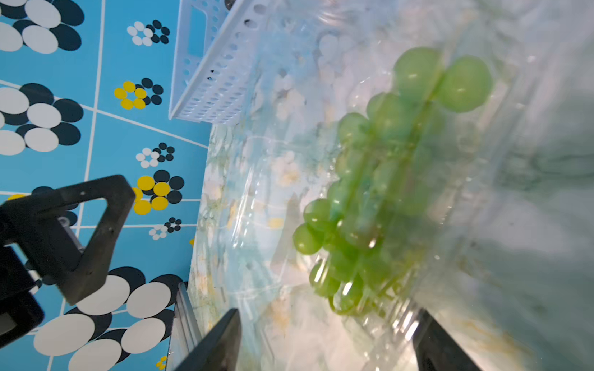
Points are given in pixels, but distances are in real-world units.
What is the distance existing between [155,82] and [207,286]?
36.5 cm

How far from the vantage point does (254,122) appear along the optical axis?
0.301 metres

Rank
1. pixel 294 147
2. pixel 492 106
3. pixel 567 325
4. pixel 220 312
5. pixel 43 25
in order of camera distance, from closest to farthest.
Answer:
pixel 567 325 < pixel 492 106 < pixel 294 147 < pixel 220 312 < pixel 43 25

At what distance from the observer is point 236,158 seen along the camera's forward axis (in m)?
0.338

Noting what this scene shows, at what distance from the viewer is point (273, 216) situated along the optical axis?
24.3 centimetres

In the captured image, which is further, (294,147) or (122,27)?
(122,27)

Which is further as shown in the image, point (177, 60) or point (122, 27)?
point (122, 27)

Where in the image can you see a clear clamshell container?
(279,152)

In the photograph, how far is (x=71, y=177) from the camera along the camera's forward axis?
459 millimetres

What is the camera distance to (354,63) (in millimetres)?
172

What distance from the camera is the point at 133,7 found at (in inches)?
17.40

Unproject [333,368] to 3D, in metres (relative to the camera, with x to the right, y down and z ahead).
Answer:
(0.026, 0.115, 0.161)

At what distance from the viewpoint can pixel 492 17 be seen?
102 mm

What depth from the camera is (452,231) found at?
108 millimetres

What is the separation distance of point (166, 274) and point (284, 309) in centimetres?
44.2

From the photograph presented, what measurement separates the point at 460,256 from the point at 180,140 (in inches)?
21.22

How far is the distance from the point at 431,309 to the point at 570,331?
4.9 cm

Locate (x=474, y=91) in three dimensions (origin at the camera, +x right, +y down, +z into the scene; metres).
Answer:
(0.084, -0.042, 0.105)
